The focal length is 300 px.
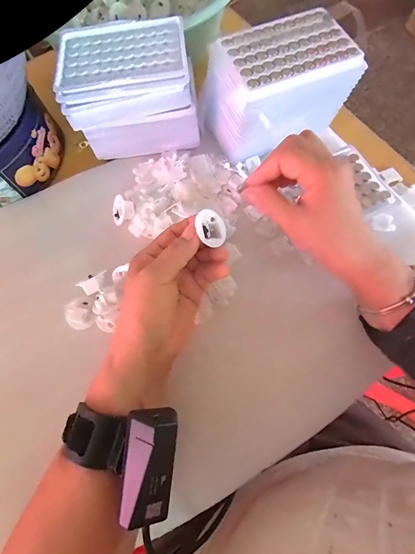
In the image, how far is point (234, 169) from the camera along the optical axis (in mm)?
349

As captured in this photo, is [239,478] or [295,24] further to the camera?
[295,24]

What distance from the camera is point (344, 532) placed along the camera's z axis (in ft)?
0.634

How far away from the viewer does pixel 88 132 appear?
1.114 feet

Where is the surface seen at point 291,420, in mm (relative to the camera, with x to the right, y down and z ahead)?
(84, 143, 302)

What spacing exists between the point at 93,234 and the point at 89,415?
0.220 metres

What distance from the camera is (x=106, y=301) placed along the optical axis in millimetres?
291

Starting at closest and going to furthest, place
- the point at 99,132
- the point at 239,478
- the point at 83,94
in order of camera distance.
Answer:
1. the point at 239,478
2. the point at 83,94
3. the point at 99,132

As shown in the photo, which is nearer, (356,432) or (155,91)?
(155,91)

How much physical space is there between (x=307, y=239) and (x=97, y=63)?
0.270m

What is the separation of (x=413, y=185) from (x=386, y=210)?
0.059 m

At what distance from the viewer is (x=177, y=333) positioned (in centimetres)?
25.8

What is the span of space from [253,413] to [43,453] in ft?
0.659

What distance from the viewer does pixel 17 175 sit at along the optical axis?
0.343 metres

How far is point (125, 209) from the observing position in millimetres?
331

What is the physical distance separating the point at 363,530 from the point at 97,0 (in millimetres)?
647

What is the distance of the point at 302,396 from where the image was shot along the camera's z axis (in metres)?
0.310

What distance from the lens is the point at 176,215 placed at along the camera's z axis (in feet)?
1.099

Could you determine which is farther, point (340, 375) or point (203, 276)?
point (340, 375)

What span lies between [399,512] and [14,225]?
430mm

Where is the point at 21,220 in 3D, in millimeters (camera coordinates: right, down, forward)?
(-213, -64, 347)

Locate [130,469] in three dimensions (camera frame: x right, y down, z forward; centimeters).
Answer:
(-5.0, 12.5, 19.7)

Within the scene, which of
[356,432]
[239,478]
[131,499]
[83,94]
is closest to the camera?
[131,499]
